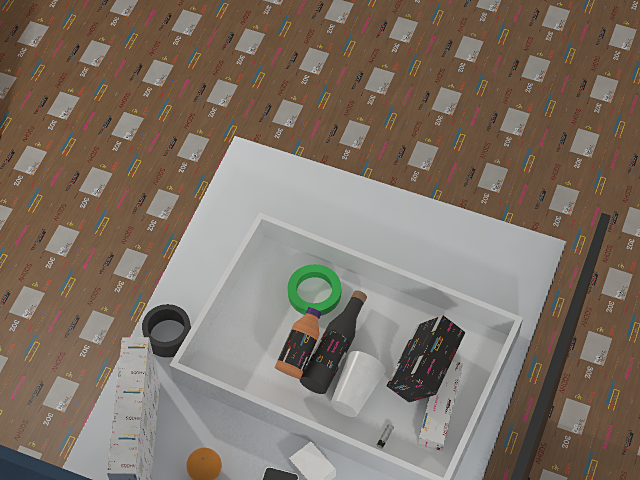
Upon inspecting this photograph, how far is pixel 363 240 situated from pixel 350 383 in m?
0.387

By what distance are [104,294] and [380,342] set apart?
4.356ft

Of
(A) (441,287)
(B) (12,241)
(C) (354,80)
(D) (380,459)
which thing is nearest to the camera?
(D) (380,459)

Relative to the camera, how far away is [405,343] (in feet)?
9.496

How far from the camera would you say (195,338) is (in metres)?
2.848

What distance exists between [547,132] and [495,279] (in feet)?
4.596

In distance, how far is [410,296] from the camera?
2.952 metres

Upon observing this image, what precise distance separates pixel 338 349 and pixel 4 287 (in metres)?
1.516

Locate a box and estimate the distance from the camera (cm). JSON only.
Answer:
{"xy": [134, 412], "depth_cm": 260.8}

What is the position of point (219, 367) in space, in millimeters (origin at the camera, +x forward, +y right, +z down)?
(2871, -206, 262)

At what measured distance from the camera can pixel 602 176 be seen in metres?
4.188

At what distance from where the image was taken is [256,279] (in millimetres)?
2978

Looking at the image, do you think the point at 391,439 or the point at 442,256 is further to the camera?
the point at 442,256

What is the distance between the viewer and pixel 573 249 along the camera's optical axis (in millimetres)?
4056

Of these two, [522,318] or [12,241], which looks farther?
[12,241]

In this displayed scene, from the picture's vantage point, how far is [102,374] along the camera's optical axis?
3.865 metres

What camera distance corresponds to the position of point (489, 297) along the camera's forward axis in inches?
116.23

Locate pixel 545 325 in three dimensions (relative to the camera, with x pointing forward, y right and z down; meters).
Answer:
(3.928, 0.633, 0.240)
